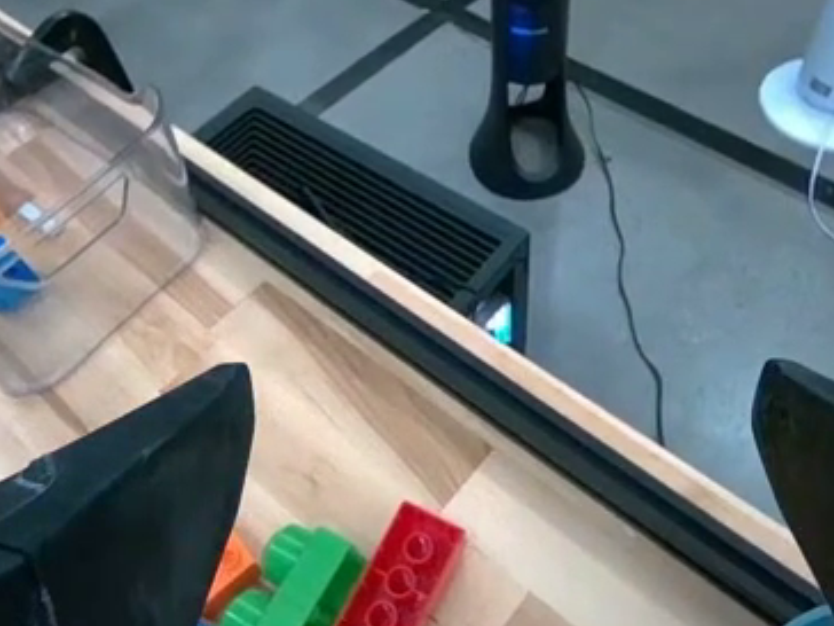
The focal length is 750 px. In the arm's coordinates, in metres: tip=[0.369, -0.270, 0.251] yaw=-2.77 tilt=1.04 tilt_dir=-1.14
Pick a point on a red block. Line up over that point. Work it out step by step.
Red block: pixel (404, 578)
Spot straight below the gripper: below the picture
Error right in the picture ≈ -0.053 m
Error up in the picture ≈ 0.044 m
Picture right, in the arm's axes = (cos(yaw), sin(yaw)) = (cos(-2.77), sin(-2.77)) = (-0.932, -0.363)
Picture up, in the arm's axes = (-sin(yaw), cos(yaw)) = (0.363, -0.932)
Move = error right × picture right + error up × picture up = -0.053 × (-0.932, -0.363) + 0.044 × (0.363, -0.932) = (0.065, -0.022) m
Target = tip + move = (0.369, -0.270) + (0.065, -0.022) = (0.434, -0.292) m
Distance to move = √(0.065² + (-0.022)²) = 0.069 m
Lined up to begin with (within 0.02 m)? 0.069 ≥ 0.02, so no
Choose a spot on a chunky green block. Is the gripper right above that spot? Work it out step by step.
Chunky green block: pixel (273, 624)
Spot straight below the gripper: below the picture
Error right in the picture ≈ -0.103 m
Error up in the picture ≈ 0.023 m
Picture right, in the arm's axes = (cos(yaw), sin(yaw)) = (cos(-2.77), sin(-2.77)) = (-0.932, -0.363)
Picture up, in the arm's axes = (-sin(yaw), cos(yaw)) = (0.363, -0.932)
Move = error right × picture right + error up × picture up = -0.103 × (-0.932, -0.363) + 0.023 × (0.363, -0.932) = (0.104, 0.016) m
Target = tip + move = (0.369, -0.270) + (0.104, 0.016) = (0.473, -0.254) m
Distance to move = √(0.104² + 0.016²) = 0.105 m
Lined up (within 0.02 m)? 0.105 ≥ 0.02, so no
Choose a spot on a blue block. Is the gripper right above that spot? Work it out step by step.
Blue block: pixel (8, 294)
Spot straight below the gripper: below the picture
Error right in the picture ≈ -0.238 m
Error up in the picture ≈ 0.156 m
Picture right, in the arm's axes = (cos(yaw), sin(yaw)) = (cos(-2.77), sin(-2.77)) = (-0.932, -0.363)
Picture up, in the arm's axes = (-sin(yaw), cos(yaw)) = (0.363, -0.932)
Move = error right × picture right + error up × picture up = -0.238 × (-0.932, -0.363) + 0.156 × (0.363, -0.932) = (0.278, -0.059) m
Target = tip + move = (0.369, -0.270) + (0.278, -0.059) = (0.647, -0.329) m
Distance to move = √(0.278² + (-0.059)²) = 0.284 m
Lined up (within 0.02 m)? 0.284 ≥ 0.02, so no
